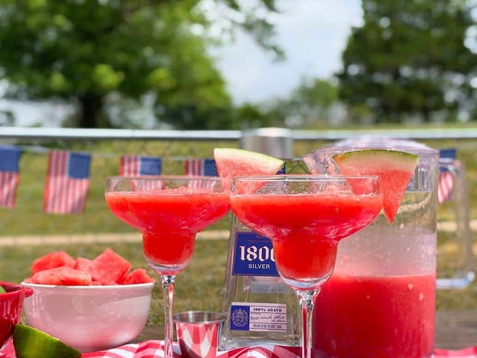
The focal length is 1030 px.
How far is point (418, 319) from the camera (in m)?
0.981
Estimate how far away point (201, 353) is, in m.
0.976
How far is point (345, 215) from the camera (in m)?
0.798
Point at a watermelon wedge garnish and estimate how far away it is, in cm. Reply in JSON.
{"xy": [382, 168], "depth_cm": 87.1}
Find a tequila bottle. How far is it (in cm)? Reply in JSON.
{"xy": [255, 294], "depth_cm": 96.1}
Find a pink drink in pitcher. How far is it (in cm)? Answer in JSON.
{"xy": [385, 278], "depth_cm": 96.7}
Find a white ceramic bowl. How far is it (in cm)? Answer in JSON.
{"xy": [89, 313], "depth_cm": 95.6}
